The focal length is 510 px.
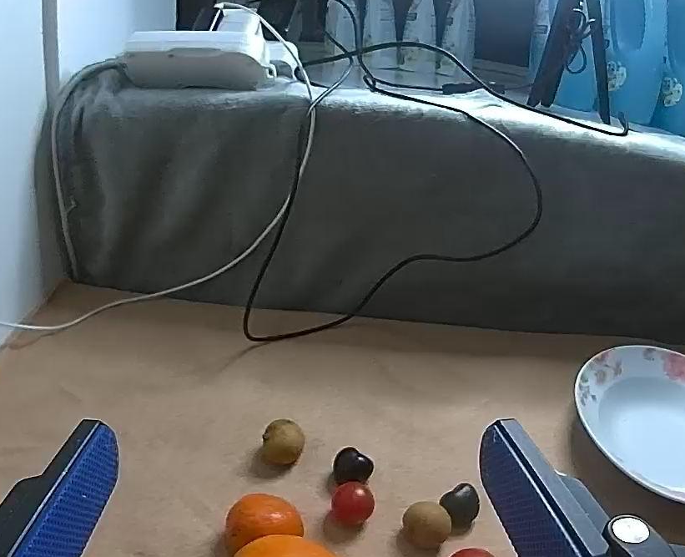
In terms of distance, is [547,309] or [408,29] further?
[408,29]

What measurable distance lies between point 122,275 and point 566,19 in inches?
20.84

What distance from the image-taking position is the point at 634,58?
0.57 m

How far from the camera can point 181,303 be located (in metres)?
0.46

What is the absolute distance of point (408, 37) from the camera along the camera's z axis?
820 millimetres

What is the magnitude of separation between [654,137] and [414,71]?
1.637ft

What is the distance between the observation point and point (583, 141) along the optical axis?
382 millimetres

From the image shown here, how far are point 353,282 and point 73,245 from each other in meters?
0.27

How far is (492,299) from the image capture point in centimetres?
45.0

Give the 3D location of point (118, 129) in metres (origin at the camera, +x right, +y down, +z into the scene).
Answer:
(-0.186, -0.126, 0.390)

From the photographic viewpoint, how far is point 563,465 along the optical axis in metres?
0.32

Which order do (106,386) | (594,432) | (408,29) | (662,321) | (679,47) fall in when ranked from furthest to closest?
(408,29) > (679,47) > (662,321) > (106,386) > (594,432)

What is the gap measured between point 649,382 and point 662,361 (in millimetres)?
25

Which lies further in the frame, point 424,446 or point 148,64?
point 148,64

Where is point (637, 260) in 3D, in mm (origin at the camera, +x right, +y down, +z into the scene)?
(275, -17, 422)

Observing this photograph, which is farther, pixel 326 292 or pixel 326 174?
pixel 326 292

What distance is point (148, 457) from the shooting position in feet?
0.97

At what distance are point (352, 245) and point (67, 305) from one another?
270 millimetres

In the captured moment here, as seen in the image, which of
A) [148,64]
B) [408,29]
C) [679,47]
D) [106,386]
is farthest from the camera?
[408,29]

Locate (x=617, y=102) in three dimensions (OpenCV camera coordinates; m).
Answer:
(0.382, -0.241, 0.607)

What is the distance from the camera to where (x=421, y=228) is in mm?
425

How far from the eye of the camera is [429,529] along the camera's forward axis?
252 mm

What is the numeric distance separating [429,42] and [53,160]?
0.66 metres
